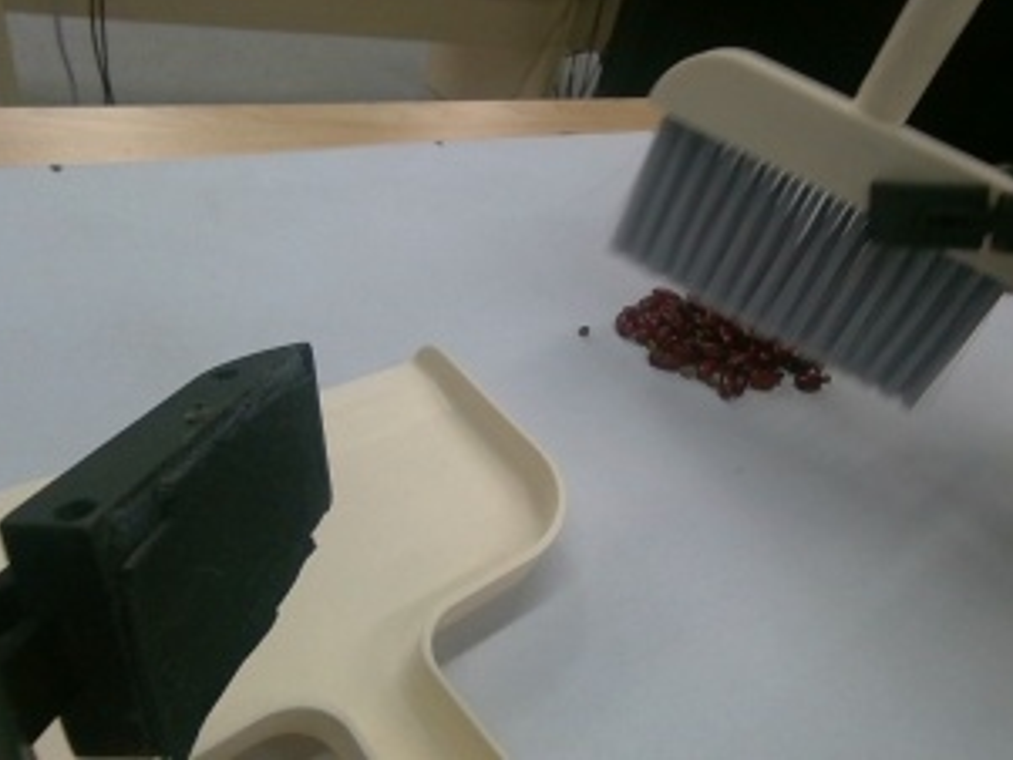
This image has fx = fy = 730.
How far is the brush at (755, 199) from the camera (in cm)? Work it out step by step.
True size ≈ 14.7 cm
Opposite edges: (623, 215), (998, 171)
Apparent size = √((998 - 623)² + (215 - 171)²) = 378 px
Depth = focal length × true size / apparent size = 730 × 14.7 / 378 = 28.4 cm
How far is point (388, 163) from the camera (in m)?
0.416
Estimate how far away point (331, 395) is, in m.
0.264
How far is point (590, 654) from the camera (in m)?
0.217
